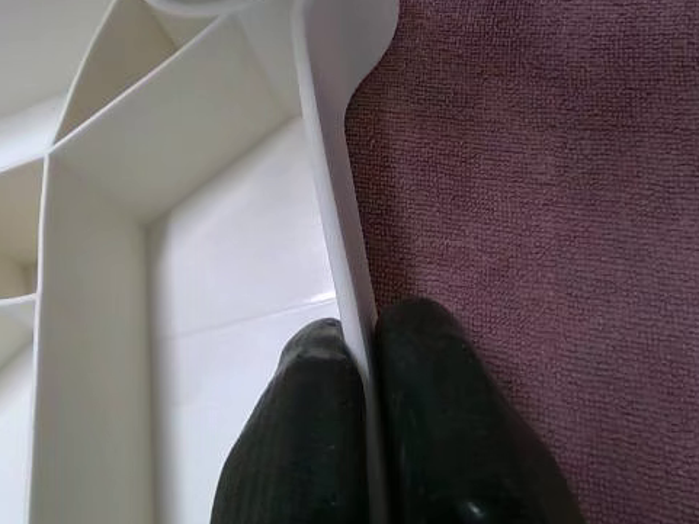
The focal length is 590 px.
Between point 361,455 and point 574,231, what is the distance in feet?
0.24

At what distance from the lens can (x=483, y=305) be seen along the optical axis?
114mm

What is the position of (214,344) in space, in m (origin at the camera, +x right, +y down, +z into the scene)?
(-0.031, 0.019, 0.129)

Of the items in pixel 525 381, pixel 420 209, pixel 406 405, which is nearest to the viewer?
pixel 406 405

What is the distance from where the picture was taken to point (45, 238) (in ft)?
0.39

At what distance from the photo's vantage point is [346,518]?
57 millimetres

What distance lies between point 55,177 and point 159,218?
0.03 m

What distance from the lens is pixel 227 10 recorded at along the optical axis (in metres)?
0.12

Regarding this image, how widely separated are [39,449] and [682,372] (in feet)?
0.37

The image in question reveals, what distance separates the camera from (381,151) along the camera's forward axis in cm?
13.5

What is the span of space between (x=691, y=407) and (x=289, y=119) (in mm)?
103

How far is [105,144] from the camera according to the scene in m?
0.13

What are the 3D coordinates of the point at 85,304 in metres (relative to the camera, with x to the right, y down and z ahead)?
(-0.057, 0.009, 0.122)

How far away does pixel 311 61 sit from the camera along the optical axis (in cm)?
11.5

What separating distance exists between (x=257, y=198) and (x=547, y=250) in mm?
67

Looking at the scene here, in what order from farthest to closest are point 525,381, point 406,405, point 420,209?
point 420,209 → point 525,381 → point 406,405

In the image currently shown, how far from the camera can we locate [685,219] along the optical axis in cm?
11.2

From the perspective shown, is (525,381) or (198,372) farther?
(198,372)

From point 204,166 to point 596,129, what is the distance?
3.51 inches

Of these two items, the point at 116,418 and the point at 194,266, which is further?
the point at 194,266

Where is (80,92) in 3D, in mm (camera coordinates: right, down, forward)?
(-62, -39, 132)

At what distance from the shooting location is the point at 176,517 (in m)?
0.11
